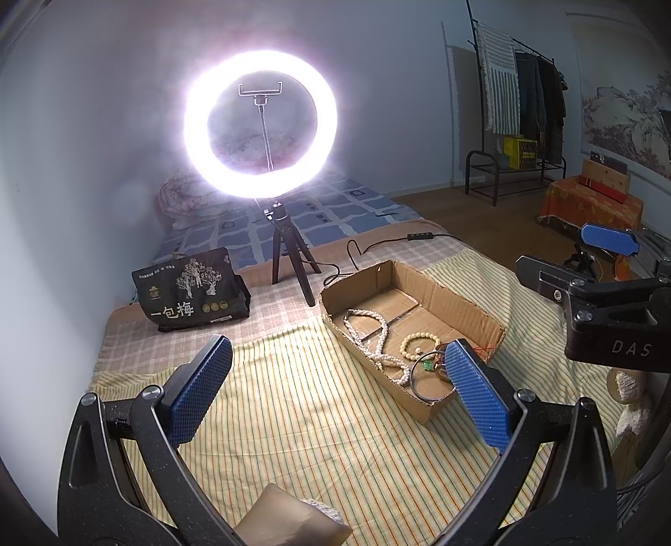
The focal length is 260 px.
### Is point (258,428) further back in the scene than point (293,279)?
nope

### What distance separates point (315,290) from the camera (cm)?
54.5 cm

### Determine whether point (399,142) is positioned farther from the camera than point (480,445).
yep

